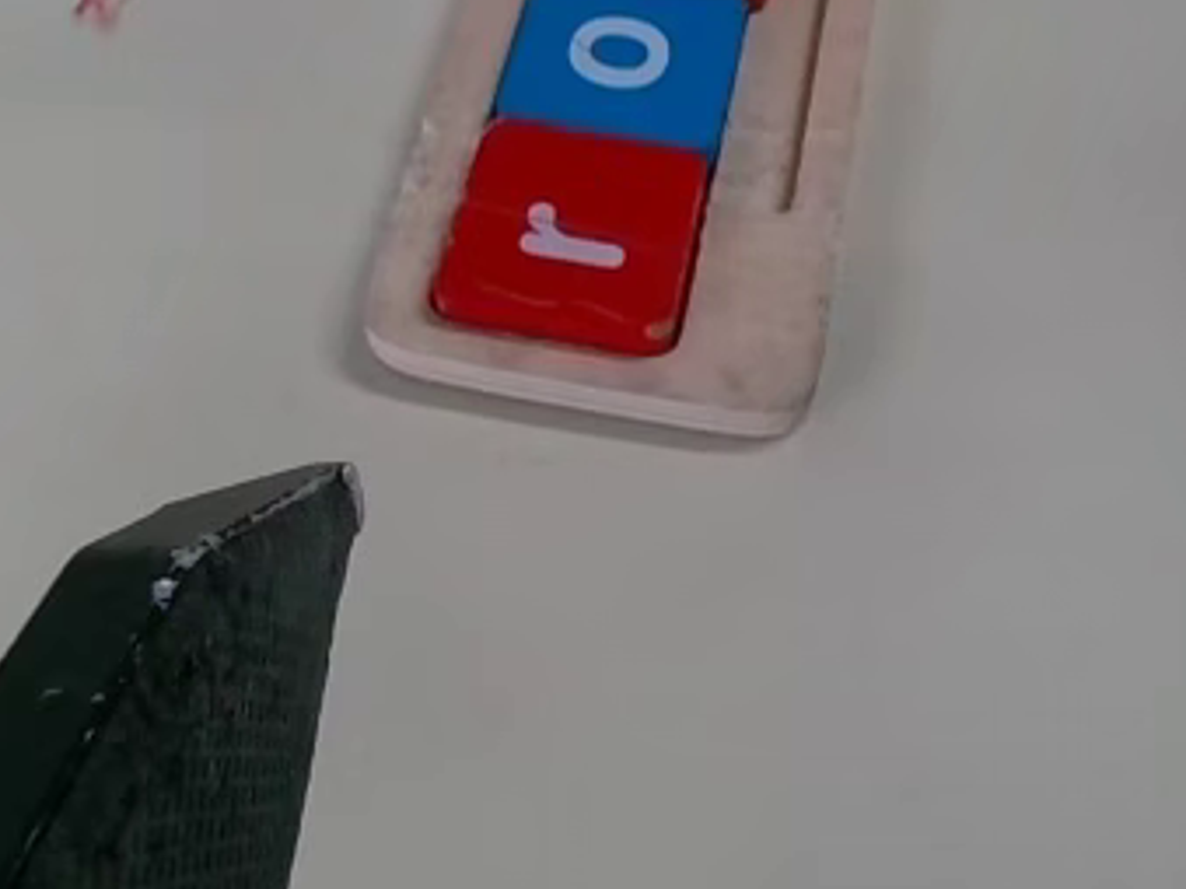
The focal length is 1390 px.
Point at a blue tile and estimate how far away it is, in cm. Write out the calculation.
Pixel: (617, 54)
Edge pixels: (520, 35), (733, 75)
Span in pixels = √((733 - 520)² + (75 - 35)²) = 217 px
Physical span ≈ 3.0 cm
Depth = focal length · physical span / span in pixels = 1390 · 3.0 / 217 = 19.2 cm
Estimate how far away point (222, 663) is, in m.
0.08
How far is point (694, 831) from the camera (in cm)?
15.1
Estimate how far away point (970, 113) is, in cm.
20.3
